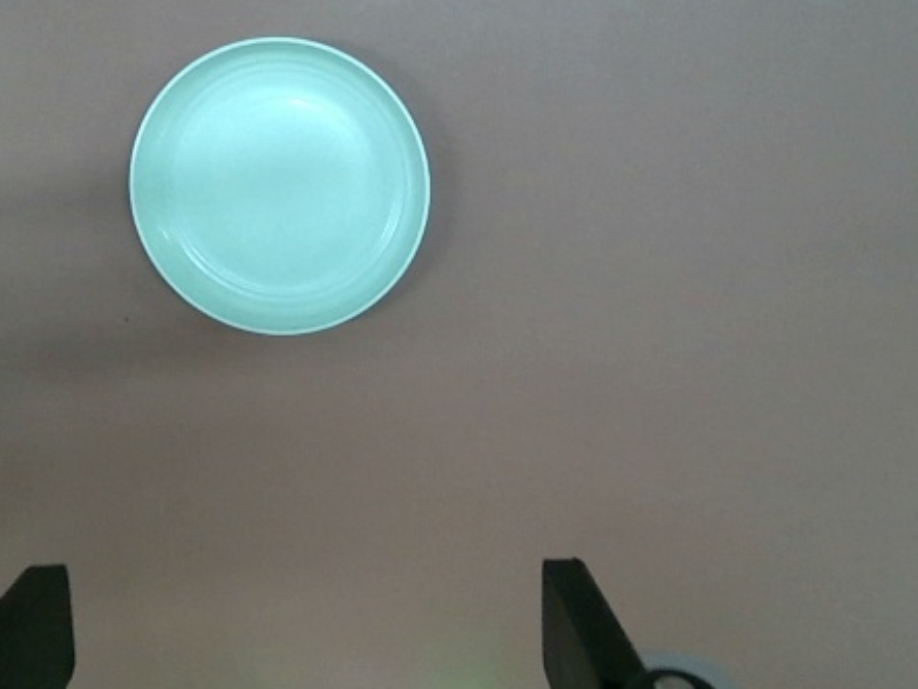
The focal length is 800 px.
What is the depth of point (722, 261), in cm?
57.2
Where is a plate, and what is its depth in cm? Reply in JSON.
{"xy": [280, 164], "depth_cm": 53.7}
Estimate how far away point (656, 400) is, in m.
0.601
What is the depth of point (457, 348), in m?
0.587
